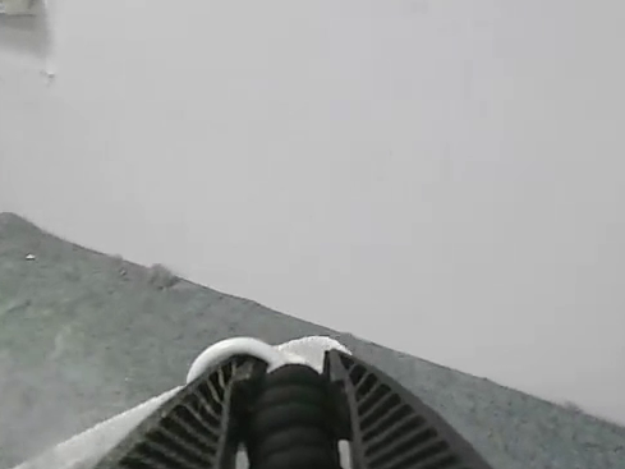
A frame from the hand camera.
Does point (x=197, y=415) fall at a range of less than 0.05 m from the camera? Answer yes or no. no
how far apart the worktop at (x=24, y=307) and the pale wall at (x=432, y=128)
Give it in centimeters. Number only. 45.4
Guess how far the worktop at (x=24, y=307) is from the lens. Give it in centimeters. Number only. 61.8
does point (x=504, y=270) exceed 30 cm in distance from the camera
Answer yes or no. yes
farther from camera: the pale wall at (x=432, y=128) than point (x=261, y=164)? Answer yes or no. no
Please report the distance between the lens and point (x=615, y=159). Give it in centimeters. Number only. 43.0
